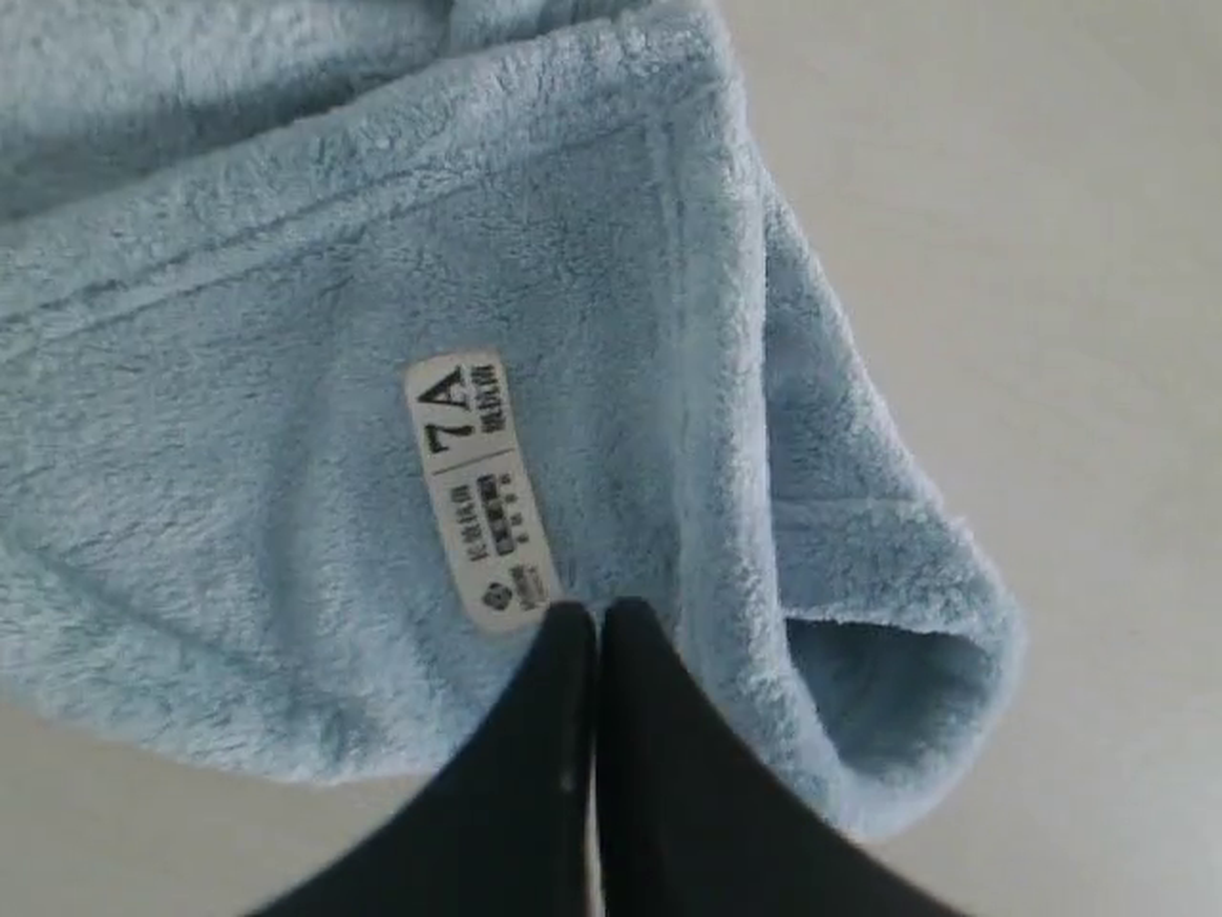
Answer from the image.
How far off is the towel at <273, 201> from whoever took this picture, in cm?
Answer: 18.3 centimetres
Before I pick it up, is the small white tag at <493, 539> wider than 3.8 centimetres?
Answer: no
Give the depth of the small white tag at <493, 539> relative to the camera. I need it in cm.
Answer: 19.7 centimetres
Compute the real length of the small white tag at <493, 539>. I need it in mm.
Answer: 58 millimetres
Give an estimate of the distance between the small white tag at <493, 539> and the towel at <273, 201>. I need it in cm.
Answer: 8.0 centimetres
